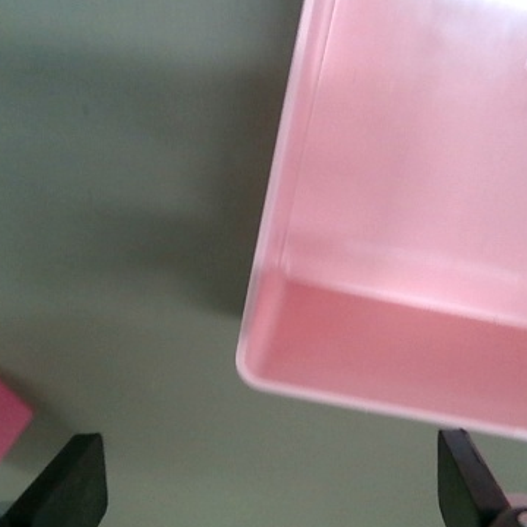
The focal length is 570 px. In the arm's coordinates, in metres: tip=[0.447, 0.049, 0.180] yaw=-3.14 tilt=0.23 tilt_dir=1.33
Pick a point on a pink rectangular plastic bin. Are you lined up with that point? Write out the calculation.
Pink rectangular plastic bin: pixel (516, 243)
Where the gripper would land: (304, 234)
Offset right in the image ≈ 0.124 m
Offset up in the image ≈ -0.005 m
Image right, in the arm's axes = (cos(yaw), sin(yaw)) = (cos(-3.14), sin(-3.14)) = (-1.000, -0.002)
Image up, in the arm's axes = (-sin(yaw), cos(yaw)) = (0.002, -1.000)
Move = offset right · image right + offset up · image up = 0.124 · (-1.000, -0.002) + (-0.005) · (0.002, -1.000) = (-0.124, 0.005) m
New position = tip + move = (0.447, 0.049) + (-0.124, 0.005) = (0.323, 0.054) m
Distance to move = √((-0.124)² + 0.005²) = 0.124 m
Lined up (within 0.02 m)? 0.124 ≥ 0.02, so no
